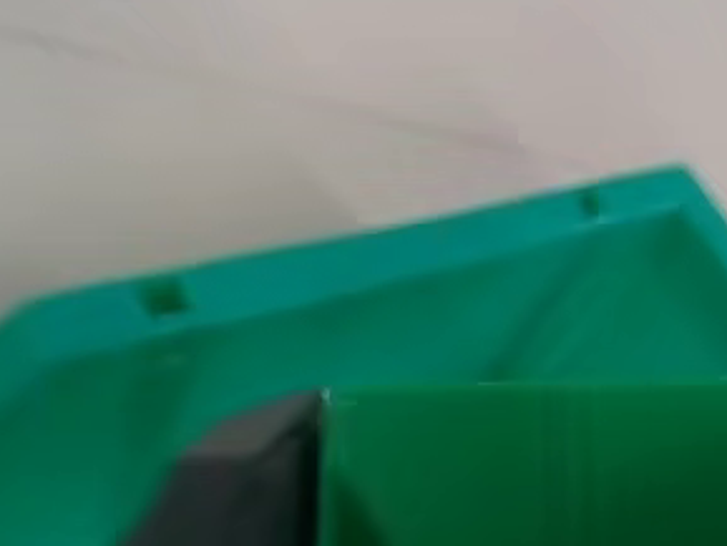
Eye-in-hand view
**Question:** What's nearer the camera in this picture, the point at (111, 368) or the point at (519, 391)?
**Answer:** point at (519, 391)

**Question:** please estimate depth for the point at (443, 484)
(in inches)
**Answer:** 3.4

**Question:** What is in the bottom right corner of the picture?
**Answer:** It's a flat-sided, bright green object with a straight top edge, though I can't tell exactly what it is.

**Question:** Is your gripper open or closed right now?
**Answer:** I can't tell from this view, because no pair of fingers can be clearly made out.

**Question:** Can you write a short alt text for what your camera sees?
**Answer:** Blurry close-up of a green object and a dark shape in front of a teal container, against a pale background.

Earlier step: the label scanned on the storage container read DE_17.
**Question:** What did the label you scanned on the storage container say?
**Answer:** The label read DE_17.

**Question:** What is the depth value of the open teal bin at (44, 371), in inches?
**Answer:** 5.1

